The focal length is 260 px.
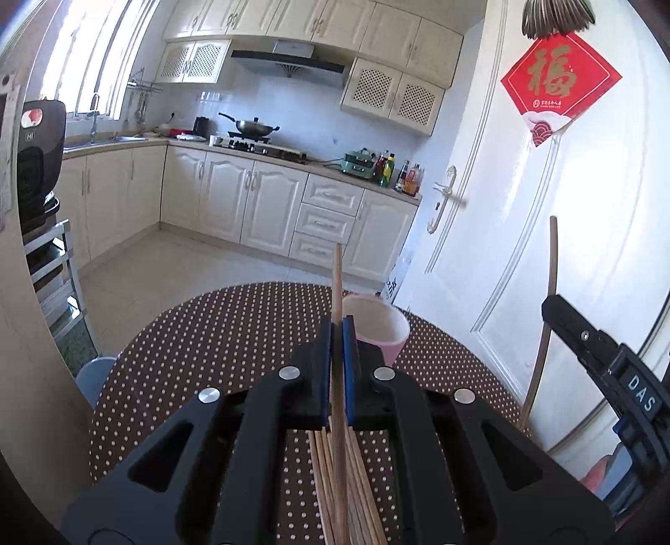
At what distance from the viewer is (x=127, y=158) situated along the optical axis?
1.144 meters

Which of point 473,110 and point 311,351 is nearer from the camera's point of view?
point 311,351

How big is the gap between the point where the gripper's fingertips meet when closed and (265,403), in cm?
7.1

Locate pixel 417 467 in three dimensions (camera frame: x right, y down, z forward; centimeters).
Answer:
(1.7, 4.5, 4.1)

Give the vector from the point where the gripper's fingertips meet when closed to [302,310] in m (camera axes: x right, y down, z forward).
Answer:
(-0.054, 0.044, 0.270)

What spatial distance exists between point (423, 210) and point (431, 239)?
911mm

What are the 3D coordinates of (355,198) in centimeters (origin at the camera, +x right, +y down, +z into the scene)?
(12.5, -41.4, 173.6)

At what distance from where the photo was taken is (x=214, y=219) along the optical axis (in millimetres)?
1801

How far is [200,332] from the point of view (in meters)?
0.288

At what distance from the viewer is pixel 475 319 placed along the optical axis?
0.563 metres

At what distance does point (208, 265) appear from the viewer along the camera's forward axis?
1620mm

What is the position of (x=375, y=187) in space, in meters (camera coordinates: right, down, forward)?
(0.260, -0.489, 1.707)

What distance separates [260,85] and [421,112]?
53.52 inches

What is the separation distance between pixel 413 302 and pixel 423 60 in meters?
1.745

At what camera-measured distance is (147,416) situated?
0.160 metres

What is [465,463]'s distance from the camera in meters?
0.043

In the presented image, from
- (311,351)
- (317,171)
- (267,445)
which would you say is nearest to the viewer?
(267,445)

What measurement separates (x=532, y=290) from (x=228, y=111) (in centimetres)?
242.9

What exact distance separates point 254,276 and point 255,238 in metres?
0.325

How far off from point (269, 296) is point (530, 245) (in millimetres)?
530

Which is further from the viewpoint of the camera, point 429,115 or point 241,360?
point 429,115

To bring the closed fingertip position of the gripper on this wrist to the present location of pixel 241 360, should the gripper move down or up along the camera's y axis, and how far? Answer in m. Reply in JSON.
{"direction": "down", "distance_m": 0.083}

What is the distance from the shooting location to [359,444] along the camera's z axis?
0.216 metres

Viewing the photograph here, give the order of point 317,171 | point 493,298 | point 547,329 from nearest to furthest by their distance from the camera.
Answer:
point 547,329 → point 493,298 → point 317,171

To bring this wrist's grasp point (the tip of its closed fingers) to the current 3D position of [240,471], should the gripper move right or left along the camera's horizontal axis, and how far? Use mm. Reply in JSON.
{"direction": "left", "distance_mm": 20}

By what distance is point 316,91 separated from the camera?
1.842 m

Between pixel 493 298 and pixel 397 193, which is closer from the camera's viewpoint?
pixel 493 298
